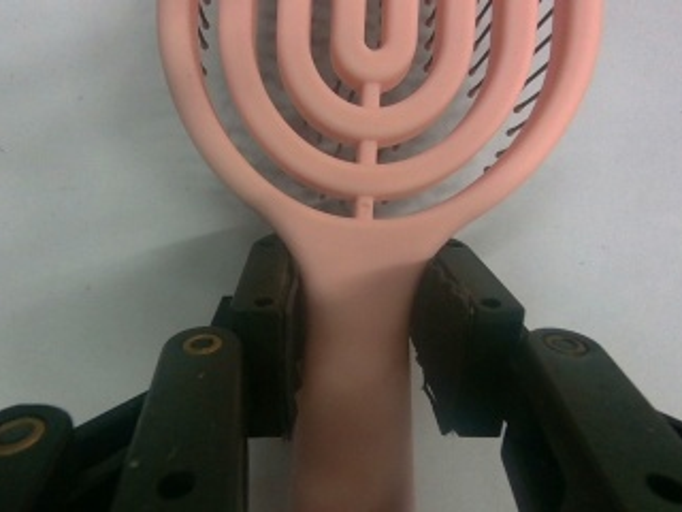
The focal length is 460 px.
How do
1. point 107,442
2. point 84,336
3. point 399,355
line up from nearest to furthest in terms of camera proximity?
point 107,442 < point 399,355 < point 84,336

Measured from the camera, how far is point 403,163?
0.250 ft

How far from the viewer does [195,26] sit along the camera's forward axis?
0.074 m

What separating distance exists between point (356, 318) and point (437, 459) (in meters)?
0.050

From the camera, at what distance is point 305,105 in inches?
2.89

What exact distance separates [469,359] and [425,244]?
0.021 meters

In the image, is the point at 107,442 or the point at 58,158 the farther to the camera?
the point at 58,158

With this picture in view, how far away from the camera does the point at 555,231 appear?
0.112m

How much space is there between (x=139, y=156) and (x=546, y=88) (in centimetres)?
8.6

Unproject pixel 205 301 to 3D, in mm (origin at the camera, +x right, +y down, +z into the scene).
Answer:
(-32, 11, 107)

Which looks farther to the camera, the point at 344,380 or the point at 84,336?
the point at 84,336

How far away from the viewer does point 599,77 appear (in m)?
0.114

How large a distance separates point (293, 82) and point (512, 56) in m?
0.035

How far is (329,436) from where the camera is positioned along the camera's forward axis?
81 mm

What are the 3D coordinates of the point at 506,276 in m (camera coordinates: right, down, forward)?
(0.039, 0.005, 0.111)

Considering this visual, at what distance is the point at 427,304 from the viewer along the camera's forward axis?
0.080 m

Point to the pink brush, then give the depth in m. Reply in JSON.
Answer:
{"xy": [378, 129], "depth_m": 0.075}

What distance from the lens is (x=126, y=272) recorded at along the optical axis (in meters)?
0.106
